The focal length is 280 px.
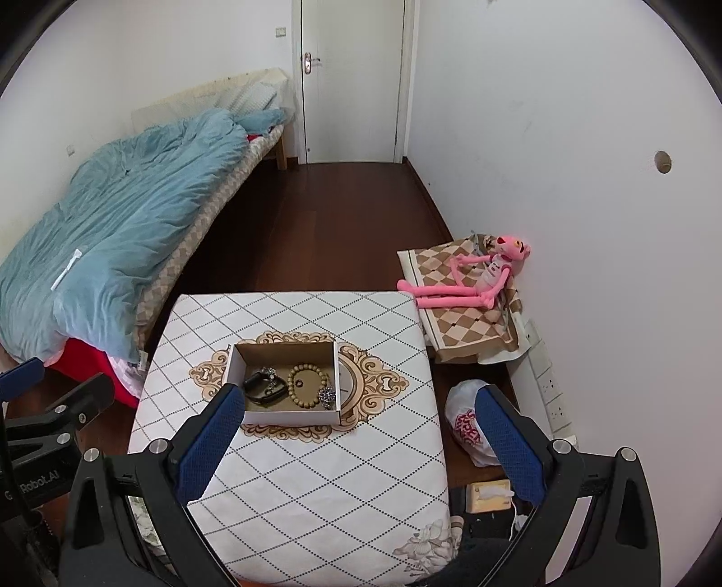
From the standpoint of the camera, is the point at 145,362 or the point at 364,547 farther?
the point at 145,362

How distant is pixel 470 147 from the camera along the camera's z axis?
103.9 centimetres

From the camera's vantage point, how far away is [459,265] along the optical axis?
97.2 centimetres

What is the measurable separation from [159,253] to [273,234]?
3.078 feet

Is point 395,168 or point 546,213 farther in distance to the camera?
point 395,168

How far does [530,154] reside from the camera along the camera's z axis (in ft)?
2.106

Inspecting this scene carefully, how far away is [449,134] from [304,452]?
154.8 centimetres

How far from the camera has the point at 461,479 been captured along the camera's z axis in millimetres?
709

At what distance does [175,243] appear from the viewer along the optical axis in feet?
2.322

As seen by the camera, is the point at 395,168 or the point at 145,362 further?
the point at 395,168

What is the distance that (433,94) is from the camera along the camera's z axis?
133.8cm

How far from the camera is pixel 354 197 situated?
1.838 m

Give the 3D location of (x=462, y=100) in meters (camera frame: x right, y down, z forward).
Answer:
(0.502, -0.996, 1.003)

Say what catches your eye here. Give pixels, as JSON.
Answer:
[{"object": "pink plush panther", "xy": [479, 276]}]

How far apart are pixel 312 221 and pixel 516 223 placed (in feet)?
3.847

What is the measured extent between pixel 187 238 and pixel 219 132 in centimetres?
86.9

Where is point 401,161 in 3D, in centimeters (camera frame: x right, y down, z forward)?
(39.7, -134.4, 230.2)

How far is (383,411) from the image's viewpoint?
0.443 meters
